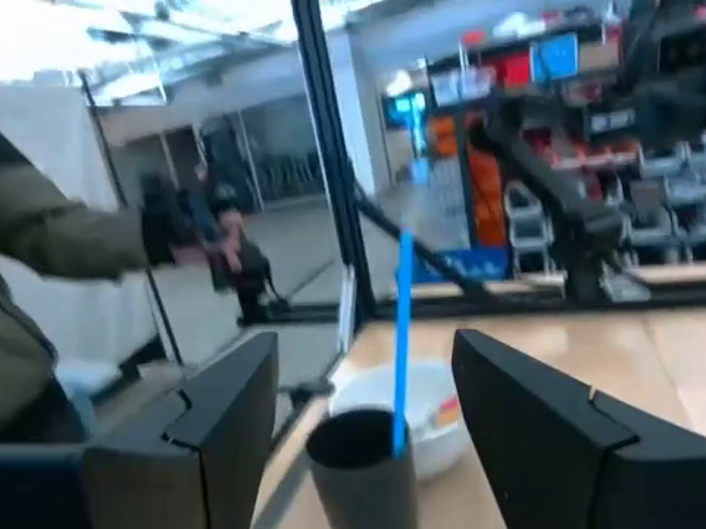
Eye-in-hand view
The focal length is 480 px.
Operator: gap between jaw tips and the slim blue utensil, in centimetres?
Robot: 18.6
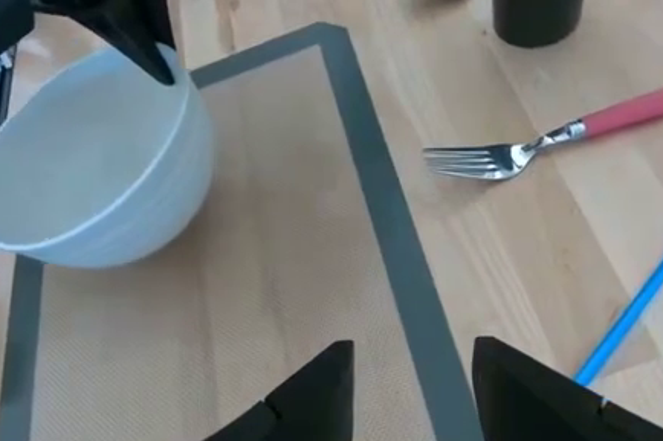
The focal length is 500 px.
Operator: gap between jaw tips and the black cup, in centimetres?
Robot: 30.5
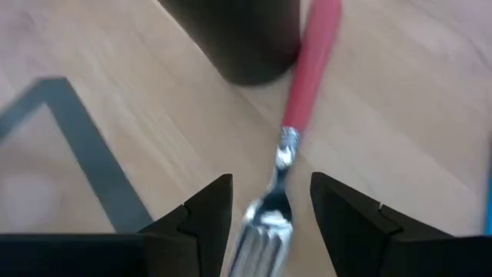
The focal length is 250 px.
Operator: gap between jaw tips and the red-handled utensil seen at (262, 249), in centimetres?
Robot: 4.8
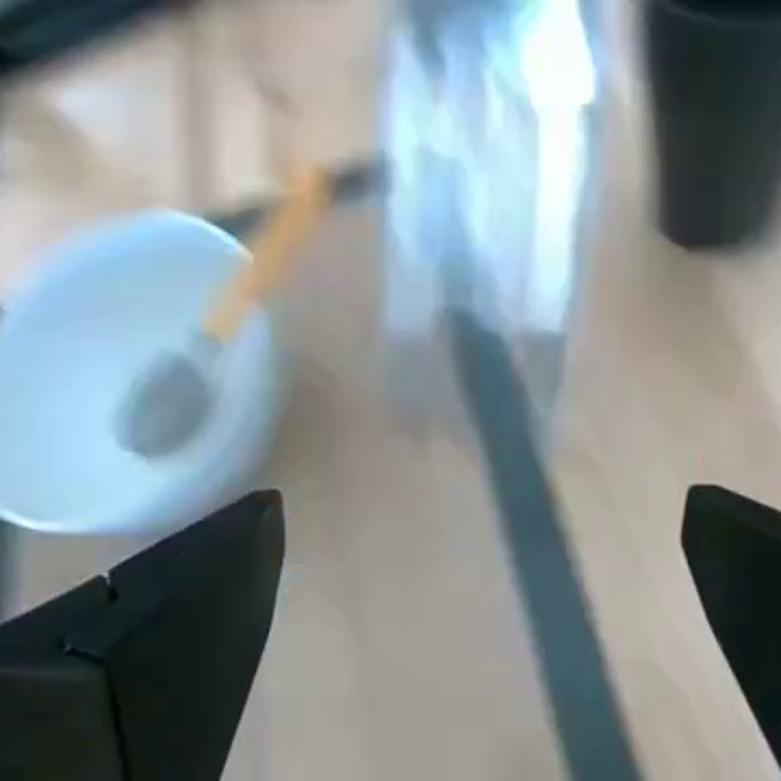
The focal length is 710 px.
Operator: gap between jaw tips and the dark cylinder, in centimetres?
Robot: 18.7
